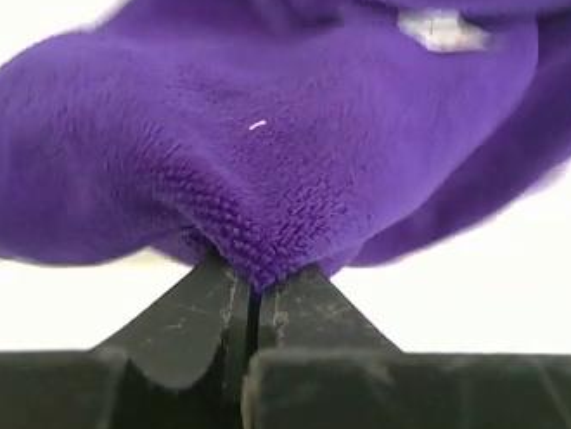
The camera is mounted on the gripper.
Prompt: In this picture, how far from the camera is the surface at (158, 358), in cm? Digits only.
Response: 7.5

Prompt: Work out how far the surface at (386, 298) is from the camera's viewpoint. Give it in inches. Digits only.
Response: 13.2

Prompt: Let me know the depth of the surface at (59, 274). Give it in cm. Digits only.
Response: 26.1

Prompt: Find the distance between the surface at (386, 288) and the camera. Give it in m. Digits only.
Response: 0.336

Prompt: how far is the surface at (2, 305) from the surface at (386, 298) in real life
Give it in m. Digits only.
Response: 0.175

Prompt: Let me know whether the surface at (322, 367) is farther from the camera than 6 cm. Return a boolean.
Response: false

